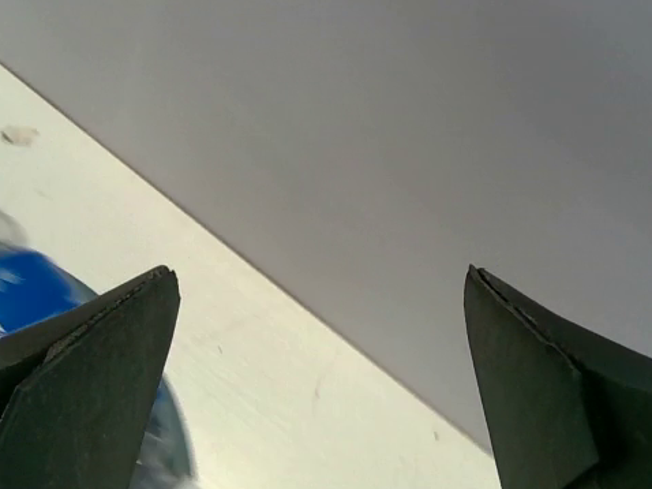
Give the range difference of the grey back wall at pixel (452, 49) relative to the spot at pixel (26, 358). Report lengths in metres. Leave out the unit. 0.239
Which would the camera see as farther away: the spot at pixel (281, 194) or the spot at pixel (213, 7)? spot at pixel (281, 194)
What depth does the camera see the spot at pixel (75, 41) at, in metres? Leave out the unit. 0.481
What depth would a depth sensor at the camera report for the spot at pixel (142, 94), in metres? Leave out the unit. 0.481
